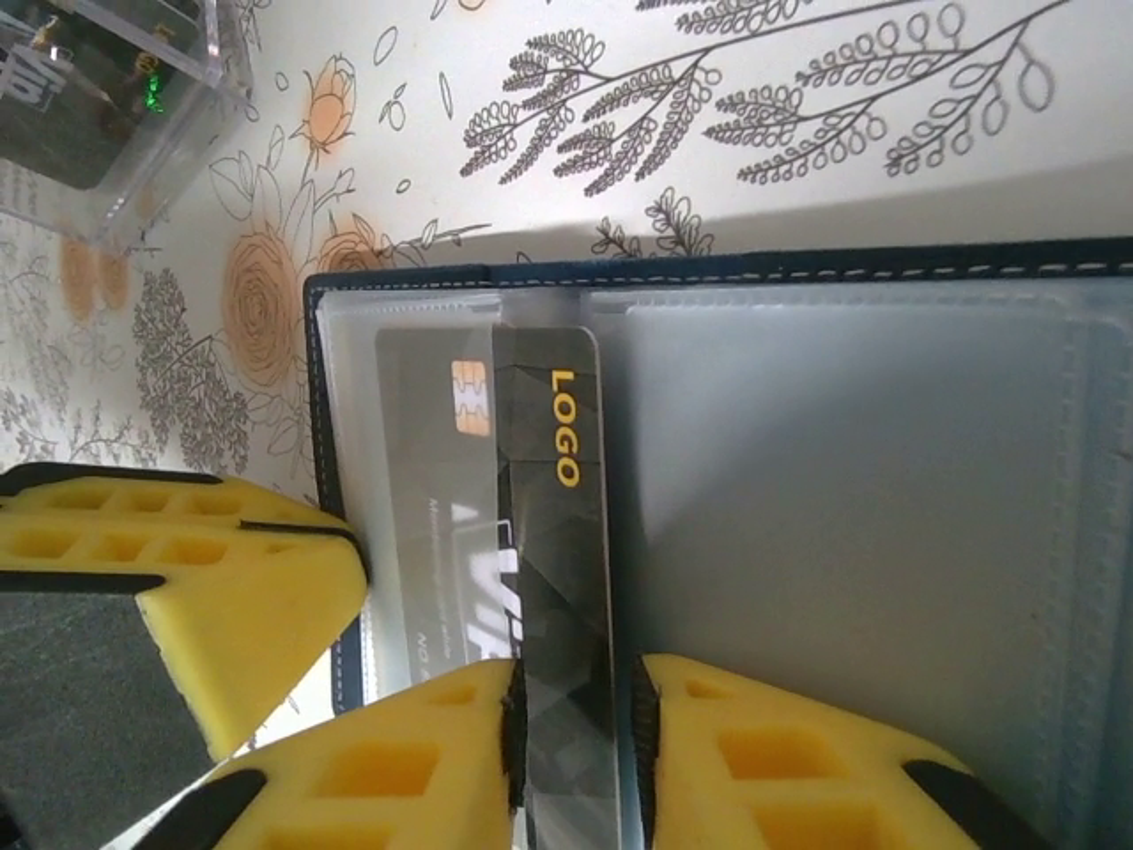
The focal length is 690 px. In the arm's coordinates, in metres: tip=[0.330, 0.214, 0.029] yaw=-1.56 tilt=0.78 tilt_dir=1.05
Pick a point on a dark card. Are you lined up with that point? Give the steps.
Dark card: at (558, 585)
Going straight down, the gripper lands at: (594, 680)
Error right in the image ≈ -0.005 m
Error up in the image ≈ 0.013 m
Image right, in the arm's axes = (cos(yaw), sin(yaw)) = (cos(-1.56), sin(-1.56)) = (0.011, -1.000)
Image up, in the arm's axes = (-sin(yaw), cos(yaw)) = (1.000, 0.011)
Move = error right × image right + error up × image up = -0.005 × (0.011, -1.000) + 0.013 × (1.000, 0.011) = (0.013, 0.005) m
Target = tip + move = (0.330, 0.214) + (0.013, 0.005) = (0.343, 0.219) m
Length of the move = √(0.013² + 0.005²) = 0.014 m
Lined up (within 0.02 m)? 0.014 < 0.02, so yes
